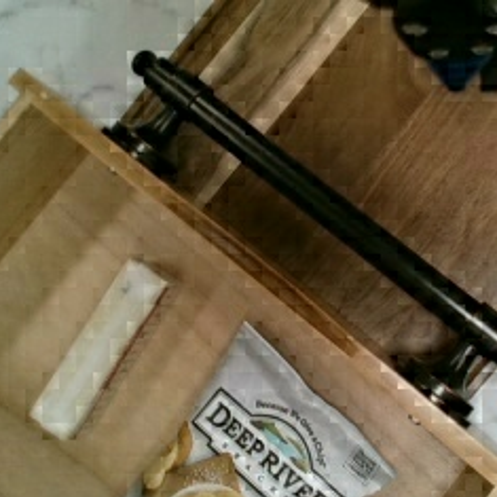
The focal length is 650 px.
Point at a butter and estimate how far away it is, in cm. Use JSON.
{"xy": [100, 350], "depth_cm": 41.2}
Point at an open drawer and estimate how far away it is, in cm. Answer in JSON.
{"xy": [17, 199], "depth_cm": 42.8}
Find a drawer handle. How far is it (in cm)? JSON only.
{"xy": [335, 216], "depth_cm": 37.4}
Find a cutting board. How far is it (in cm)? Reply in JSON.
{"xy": [481, 199], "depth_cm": 43.8}
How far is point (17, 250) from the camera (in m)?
0.456
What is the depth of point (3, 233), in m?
0.438
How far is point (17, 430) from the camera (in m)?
0.444
